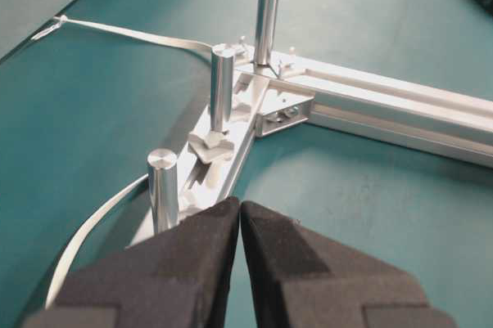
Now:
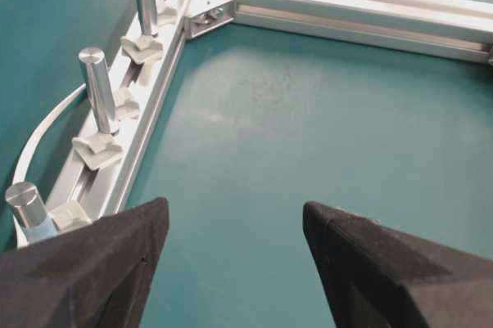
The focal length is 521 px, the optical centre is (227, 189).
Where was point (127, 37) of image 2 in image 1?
[195, 132]
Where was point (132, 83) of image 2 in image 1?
[195, 183]
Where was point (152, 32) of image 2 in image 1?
[223, 129]
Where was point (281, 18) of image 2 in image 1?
[360, 123]
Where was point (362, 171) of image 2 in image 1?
[456, 311]
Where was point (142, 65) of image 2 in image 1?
[209, 164]
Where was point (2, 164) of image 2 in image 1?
[39, 262]
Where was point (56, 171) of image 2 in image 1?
hidden
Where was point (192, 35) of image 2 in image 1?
[263, 133]
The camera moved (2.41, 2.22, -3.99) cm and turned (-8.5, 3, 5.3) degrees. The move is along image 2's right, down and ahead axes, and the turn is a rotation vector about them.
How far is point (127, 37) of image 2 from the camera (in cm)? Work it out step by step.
Same point in image 1: (195, 132)
Lens distortion: small
With the camera's turn undone = (195, 132) rotated by (8.5, -3, -5.3) degrees = (157, 56)
Parallax in x = 157 - 127 = 30 px
Pixels from centre = 157 - 227 = -70 px
Depth = (focal length × move right - pixels from centre × move ahead) / parallax = (521 × 2.41 - (-70) × (-3.99)) / 30 = (1255.61 - 279.3) / 30 = 976.31 / 30 = 32.5 cm
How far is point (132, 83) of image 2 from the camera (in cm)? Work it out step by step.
Same point in image 1: (195, 183)
Lens distortion: small
With the camera's turn undone = (195, 183) rotated by (8.5, -3, -5.3) degrees = (163, 109)
Parallax in x = 163 - 132 = 31 px
Pixels from centre = 163 - 227 = -64 px
Depth = (focal length × move right - pixels from centre × move ahead) / parallax = (521 × 2.41 - (-64) × (-3.99)) / 31 = (1255.61 - 255.36) / 31 = 1000.25 / 31 = 32.3 cm
